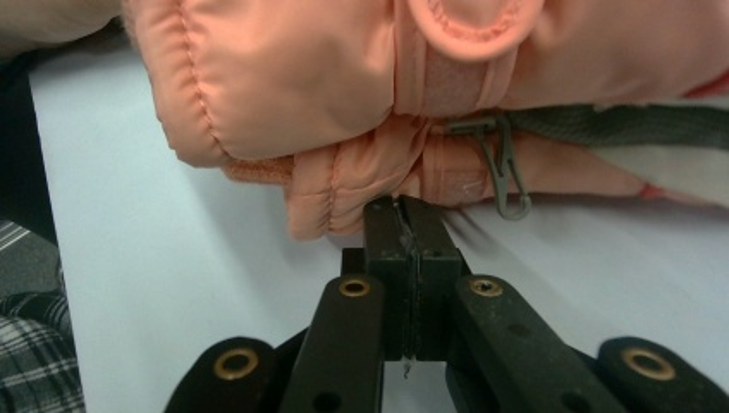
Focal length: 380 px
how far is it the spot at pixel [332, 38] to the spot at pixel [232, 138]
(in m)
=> 0.033 metres
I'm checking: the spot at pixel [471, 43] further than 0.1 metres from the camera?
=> no
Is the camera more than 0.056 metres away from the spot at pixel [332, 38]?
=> yes
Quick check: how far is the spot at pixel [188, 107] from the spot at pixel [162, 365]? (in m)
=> That's roughly 0.089 metres.
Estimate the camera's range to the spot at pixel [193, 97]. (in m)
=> The camera is 0.078 metres from the spot at pixel [193, 97].
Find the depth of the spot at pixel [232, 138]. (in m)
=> Its depth is about 0.088 metres.
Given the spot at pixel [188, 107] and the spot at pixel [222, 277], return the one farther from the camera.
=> It's the spot at pixel [222, 277].
